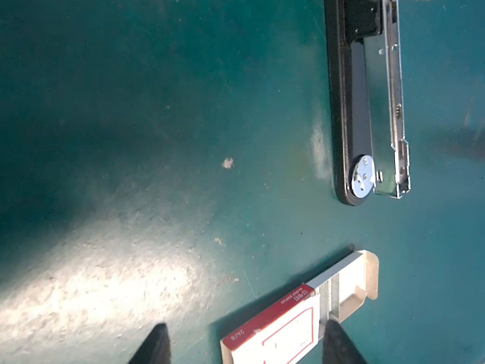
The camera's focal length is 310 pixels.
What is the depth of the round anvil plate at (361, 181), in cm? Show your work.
Physical size ≈ 2.9 cm
Opposite edges: (360, 198), (367, 155)
Apparent size = √((367 - 360)² + (198 - 155)²) = 44 px
Distance = focal length · physical size / apparent size = 310 · 2.9 / 44 = 20.4 cm
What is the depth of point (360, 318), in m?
0.261
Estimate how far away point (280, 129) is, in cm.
17.9
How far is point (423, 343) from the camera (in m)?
0.350
